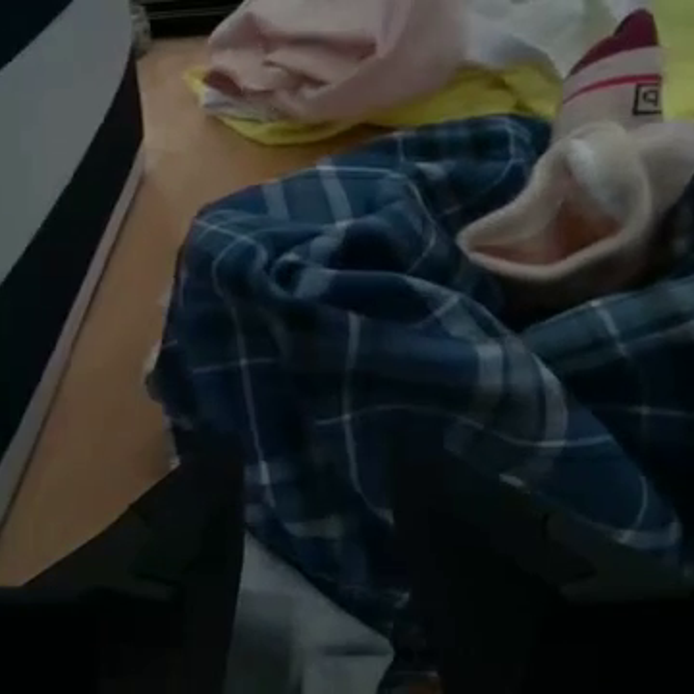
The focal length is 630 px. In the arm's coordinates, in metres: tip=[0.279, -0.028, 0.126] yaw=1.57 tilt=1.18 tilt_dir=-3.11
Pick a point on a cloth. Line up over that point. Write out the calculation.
Cloth: pixel (693, 384)
Spot straight below the gripper: (326, 676)
Offset right in the image ≈ 0.088 m
Offset up in the image ≈ 0.033 m
Image right, in the arm's axes = (cos(yaw), sin(yaw)) = (cos(1.57), sin(1.57)) = (0.001, 1.000)
Image up, in the arm's axes = (-sin(yaw), cos(yaw)) = (-1.000, 0.001)
Move = offset right · image right + offset up · image up = 0.088 · (0.001, 1.000) + 0.033 · (-1.000, 0.001) = (-0.033, 0.088) m
Target = tip + move = (0.279, -0.028) + (-0.033, 0.088) = (0.246, 0.060) m
Distance to move = √((-0.033)² + 0.088²) = 0.094 m
Already lined up (within 0.02 m)? 0.094 ≥ 0.02, so no
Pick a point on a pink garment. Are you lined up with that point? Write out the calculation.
Pink garment: pixel (320, 58)
Spot straight below the gripper: (326, 676)
Offset right in the image ≈ 0.022 m
Offset up in the image ≈ 0.357 m
Image right, in the arm's axes = (cos(yaw), sin(yaw)) = (cos(1.57), sin(1.57)) = (0.001, 1.000)
Image up, in the arm's axes = (-sin(yaw), cos(yaw)) = (-1.000, 0.001)
Move = offset right · image right + offset up · image up = 0.022 · (0.001, 1.000) + 0.357 · (-1.000, 0.001) = (-0.357, 0.022) m
Target = tip + move = (0.279, -0.028) + (-0.357, 0.022) = (-0.078, -0.006) m
Distance to move = √((-0.357)² + 0.022²) = 0.358 m
Lined up (within 0.02 m)? 0.358 ≥ 0.02, so no
